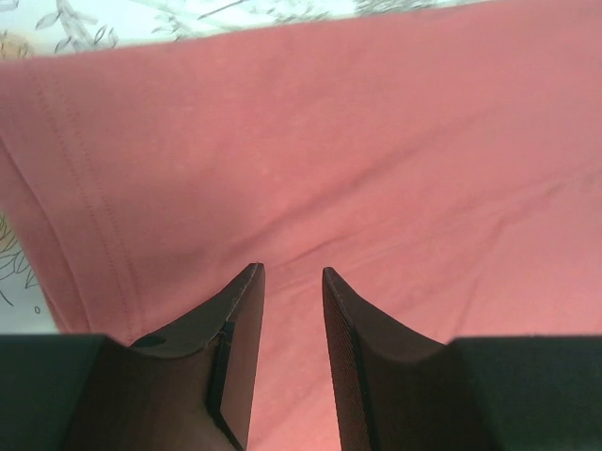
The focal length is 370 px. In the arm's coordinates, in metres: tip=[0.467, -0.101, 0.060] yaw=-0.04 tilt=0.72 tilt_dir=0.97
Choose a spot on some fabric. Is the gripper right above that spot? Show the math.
Fabric: at (410, 152)
Where the gripper would land: (255, 242)
Offset right in the image ≈ 0.092 m
Offset up in the image ≈ 0.043 m
Image right, in the arm's axes = (cos(yaw), sin(yaw)) = (cos(-0.04), sin(-0.04)) = (0.999, -0.040)
Image up, in the arm's axes = (-sin(yaw), cos(yaw)) = (0.040, 0.999)
Move = offset right × image right + offset up × image up = 0.092 × (0.999, -0.040) + 0.043 × (0.040, 0.999) = (0.094, 0.039) m
Goal = tip + move = (0.467, -0.101) + (0.094, 0.039) = (0.561, -0.062) m
Length of the move = √(0.094² + 0.039²) = 0.102 m
Lined up (within 0.02 m)? 0.102 ≥ 0.02, so no
